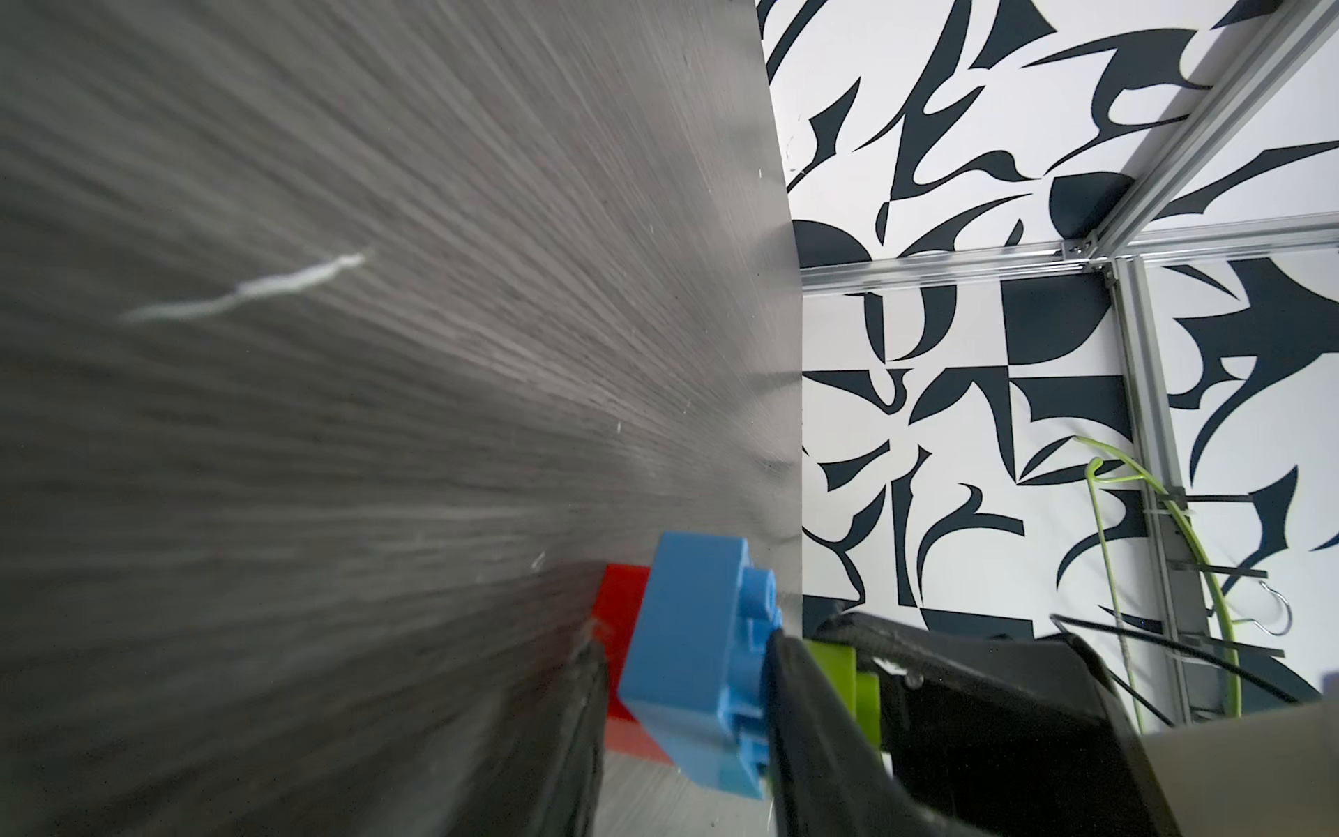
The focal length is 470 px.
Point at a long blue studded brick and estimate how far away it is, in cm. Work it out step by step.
Pixel: (708, 617)
Opposite edges: (628, 655), (761, 668)
Size in pixels = √((761 - 628)² + (668 - 655)²) = 134 px
Physical size ≈ 2.3 cm
Distance from the camera = focal length · physical size / size in pixels = 470 · 2.3 / 134 = 8.1 cm
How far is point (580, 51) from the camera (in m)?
0.100
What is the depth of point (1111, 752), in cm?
12.1
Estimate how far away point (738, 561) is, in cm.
9.0
